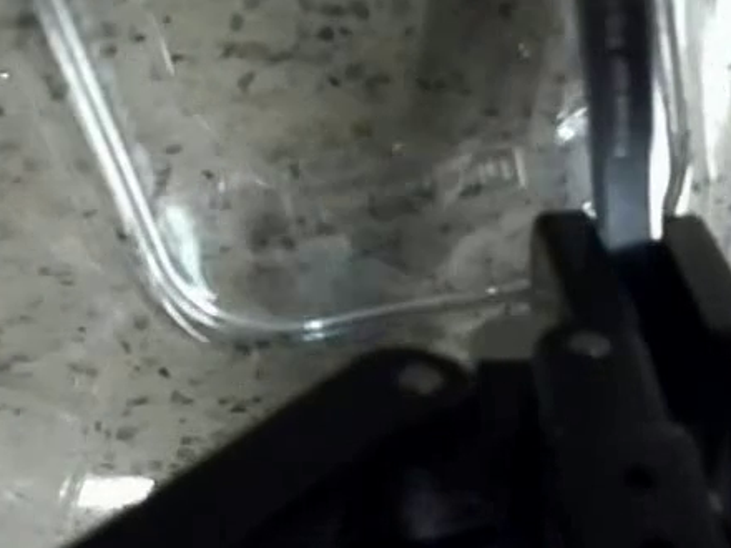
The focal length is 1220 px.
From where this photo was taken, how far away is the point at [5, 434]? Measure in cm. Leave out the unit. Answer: 24.4
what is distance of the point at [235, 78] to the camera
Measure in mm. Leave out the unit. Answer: 198
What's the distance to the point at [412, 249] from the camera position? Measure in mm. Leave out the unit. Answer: 219
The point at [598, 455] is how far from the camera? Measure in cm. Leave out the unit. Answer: 10.3
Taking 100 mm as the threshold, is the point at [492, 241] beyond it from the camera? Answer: yes
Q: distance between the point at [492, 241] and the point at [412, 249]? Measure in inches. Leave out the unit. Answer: 0.6
